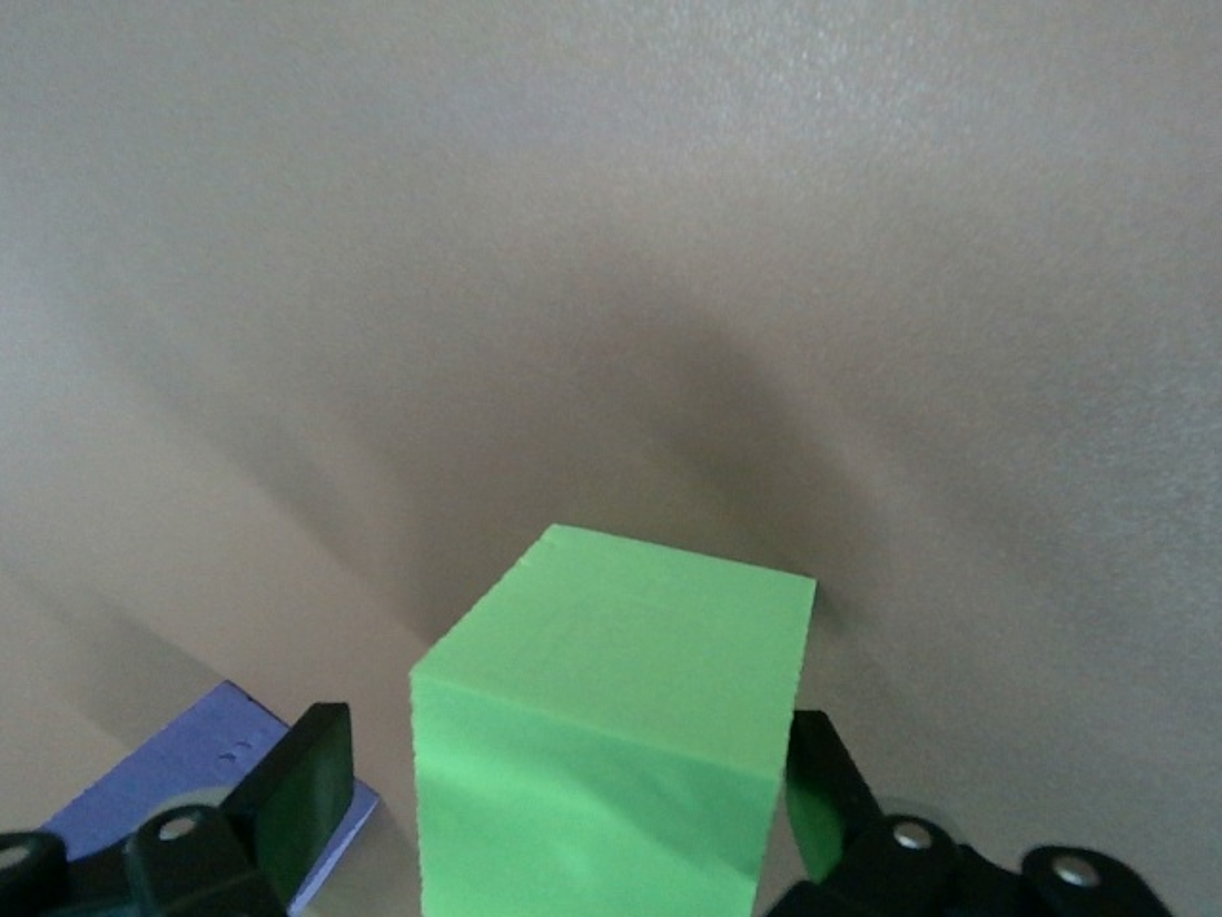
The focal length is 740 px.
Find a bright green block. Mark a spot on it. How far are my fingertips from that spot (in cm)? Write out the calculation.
Where the fingertips would meet: pixel (570, 746), depth ≈ 16.4 cm
Bright green block: pixel (604, 707), depth ≈ 11.6 cm
Ahead = object depth - fingertip depth = 11.6 - 16.4 = -4.8 cm
Right of the fingertips ≈ 0.8 cm
Down from the fingertips ≈ -2.4 cm
Total distance = √(ahead² + right² + down²) = √((-4.8)² + 0.8² + (-2.4)²) = 5.4 cm
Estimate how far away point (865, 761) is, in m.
0.17
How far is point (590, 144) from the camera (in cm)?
13.9
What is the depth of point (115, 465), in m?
0.21
